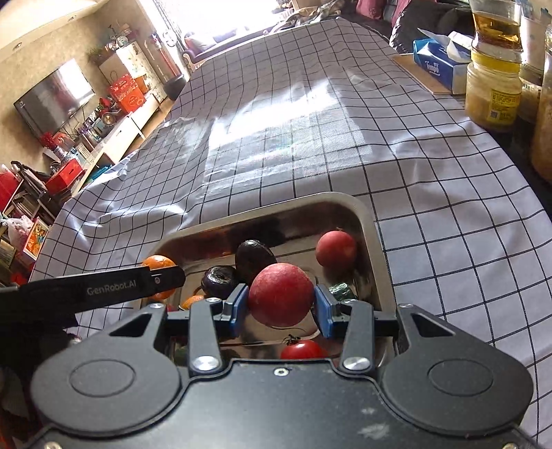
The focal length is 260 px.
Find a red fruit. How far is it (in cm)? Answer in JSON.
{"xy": [280, 299], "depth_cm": 12.0}
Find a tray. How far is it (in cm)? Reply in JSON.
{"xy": [292, 226], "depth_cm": 25.1}
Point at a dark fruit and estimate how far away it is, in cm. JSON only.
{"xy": [254, 256], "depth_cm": 22.8}
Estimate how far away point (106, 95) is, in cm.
282.3
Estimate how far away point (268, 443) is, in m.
0.03
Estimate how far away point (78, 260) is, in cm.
36.7
